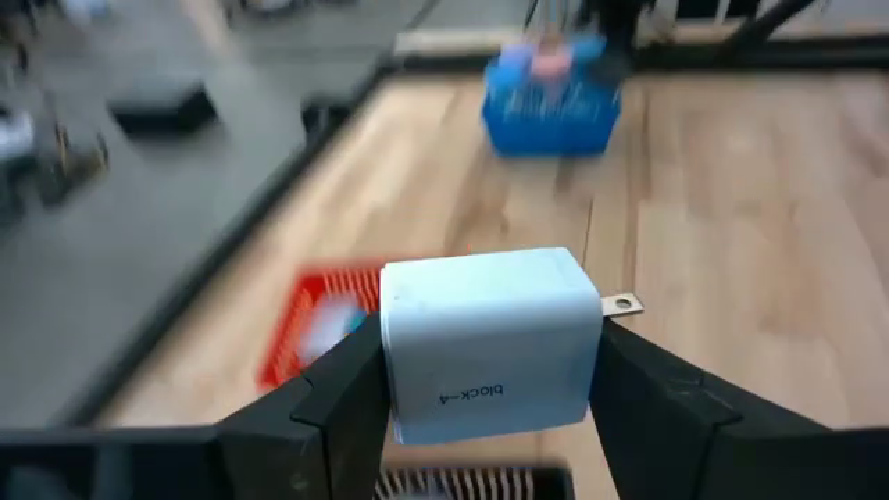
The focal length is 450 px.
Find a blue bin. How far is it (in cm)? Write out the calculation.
Position in the image: (547, 120)
Endpoints: (484, 107), (615, 122)
Size in the image = √((615 − 484)² + (122 − 107)²) = 132 px
Real size ≈ 14.1 cm
Depth = focal length × real size ÷ size in the image = 450 × 14.1 ÷ 132 = 48.1 cm
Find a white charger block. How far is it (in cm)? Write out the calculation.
Position in the image: (492, 314)
Endpoints: (386, 356), (601, 334)
Size in the image = √((601 − 386)² + (356 − 334)²) = 216 px
Real size ≈ 4.3 cm
Depth = focal length × real size ÷ size in the image = 450 × 4.3 ÷ 216 = 9.0 cm
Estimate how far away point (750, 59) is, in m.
0.585
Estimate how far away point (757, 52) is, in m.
0.591
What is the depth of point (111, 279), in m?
1.796
